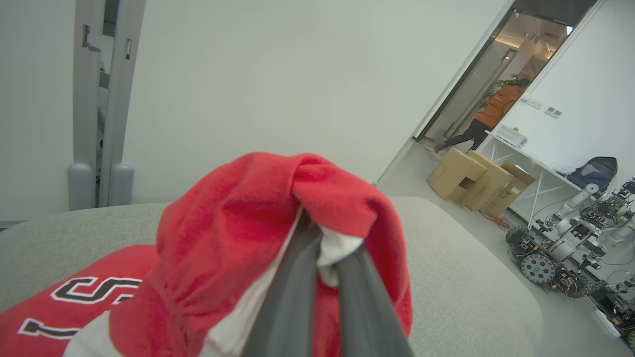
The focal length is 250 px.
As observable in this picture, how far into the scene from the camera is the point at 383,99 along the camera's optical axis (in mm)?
815

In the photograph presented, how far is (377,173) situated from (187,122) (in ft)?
2.59

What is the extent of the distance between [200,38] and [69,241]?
39.8cm

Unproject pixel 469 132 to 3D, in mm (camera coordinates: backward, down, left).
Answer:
(-3498, -664, -2213)

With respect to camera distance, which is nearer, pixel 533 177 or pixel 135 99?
pixel 135 99

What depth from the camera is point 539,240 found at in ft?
7.70

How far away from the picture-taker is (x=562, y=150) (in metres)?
2.54

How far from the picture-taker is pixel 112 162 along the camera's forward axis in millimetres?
524

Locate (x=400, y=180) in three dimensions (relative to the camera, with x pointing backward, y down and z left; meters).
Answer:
(-2.413, 0.029, -0.825)

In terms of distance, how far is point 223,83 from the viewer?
53.5 cm

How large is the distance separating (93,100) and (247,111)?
29.6 cm

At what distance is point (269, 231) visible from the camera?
0.09 meters

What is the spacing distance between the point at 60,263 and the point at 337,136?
709mm

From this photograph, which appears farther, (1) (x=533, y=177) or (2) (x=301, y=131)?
(1) (x=533, y=177)

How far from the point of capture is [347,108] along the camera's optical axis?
76.0 cm

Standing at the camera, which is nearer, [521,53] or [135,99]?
[135,99]

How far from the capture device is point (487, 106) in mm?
3327

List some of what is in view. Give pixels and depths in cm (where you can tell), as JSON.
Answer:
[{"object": "distant person", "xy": [496, 108], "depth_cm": 324.7}, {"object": "seat", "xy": [471, 277]}, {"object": "clothing", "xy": [238, 227], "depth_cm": 9.0}]
